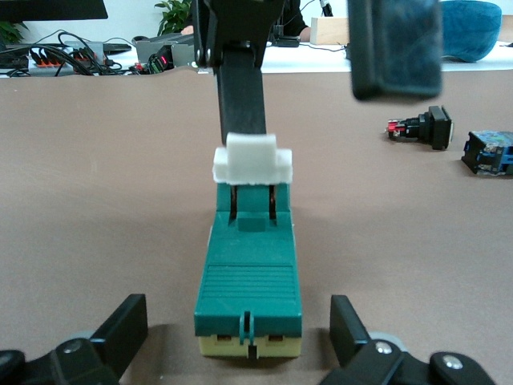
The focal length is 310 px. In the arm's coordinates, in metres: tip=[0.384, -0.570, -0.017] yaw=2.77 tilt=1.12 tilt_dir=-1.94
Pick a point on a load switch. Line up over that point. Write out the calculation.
Load switch: at (249, 281)
Spot straight below the gripper: (239, 313)
Offset right in the picture: about 0.007 m
Offset up in the picture: about -0.012 m (measured in the arm's xy plane; from this camera angle, the point appears above the landing spot)
Picture right, in the arm's axes = (cos(yaw), sin(yaw)) = (cos(2.77), sin(2.77)) = (-0.932, 0.363)
Picture up, in the arm's axes = (-sin(yaw), cos(yaw)) = (-0.363, -0.932)
Move = offset right * picture right + offset up * picture up = 0.007 * (-0.932, 0.363) + (-0.012) * (-0.363, -0.932) = (-0.002, 0.014) m
Goal = tip + move = (0.384, -0.570) + (-0.002, 0.014) = (0.382, -0.556) m
Length of the move = sqrt((-0.002)^2 + 0.014^2) = 0.014 m
Lined up to begin with (within 0.02 m)? 0.014 < 0.02, so yes
